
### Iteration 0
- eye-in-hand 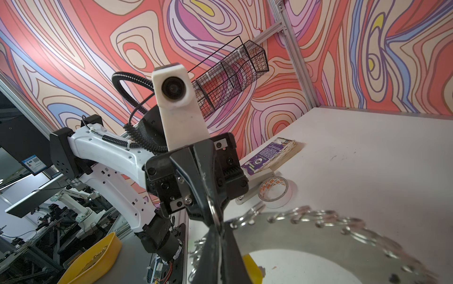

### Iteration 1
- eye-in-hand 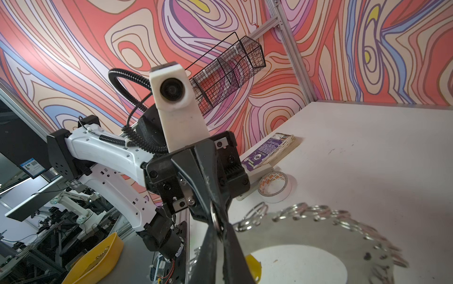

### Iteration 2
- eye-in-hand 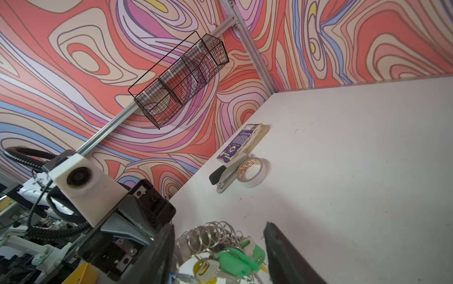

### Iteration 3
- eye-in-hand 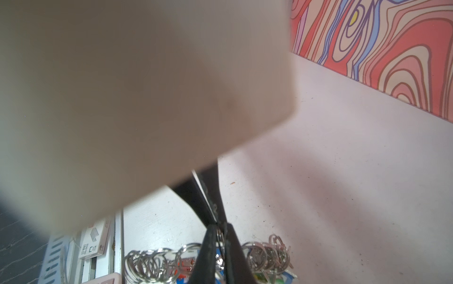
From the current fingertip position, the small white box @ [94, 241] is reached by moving 20.2 cm left, 17.0 cm down and 10.6 cm forward.
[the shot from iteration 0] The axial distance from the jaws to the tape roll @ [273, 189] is 29.4 cm.
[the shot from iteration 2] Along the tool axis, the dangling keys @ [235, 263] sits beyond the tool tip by 2.8 cm.
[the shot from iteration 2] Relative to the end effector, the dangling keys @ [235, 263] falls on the right.
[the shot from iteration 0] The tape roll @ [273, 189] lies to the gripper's right.
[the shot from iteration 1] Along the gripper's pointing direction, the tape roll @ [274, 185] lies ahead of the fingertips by 30.2 cm.
